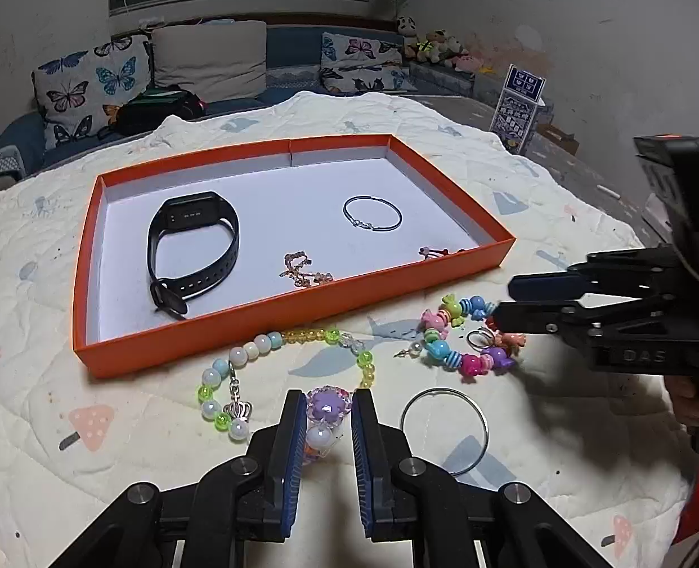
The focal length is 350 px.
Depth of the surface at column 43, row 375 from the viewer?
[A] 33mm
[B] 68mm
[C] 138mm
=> C
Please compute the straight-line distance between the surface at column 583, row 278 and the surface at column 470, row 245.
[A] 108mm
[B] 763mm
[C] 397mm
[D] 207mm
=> A
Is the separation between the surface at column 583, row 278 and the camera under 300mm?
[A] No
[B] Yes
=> B
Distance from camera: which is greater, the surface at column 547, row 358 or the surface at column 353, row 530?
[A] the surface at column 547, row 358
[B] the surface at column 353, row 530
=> A
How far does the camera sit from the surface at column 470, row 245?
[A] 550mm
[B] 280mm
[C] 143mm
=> B
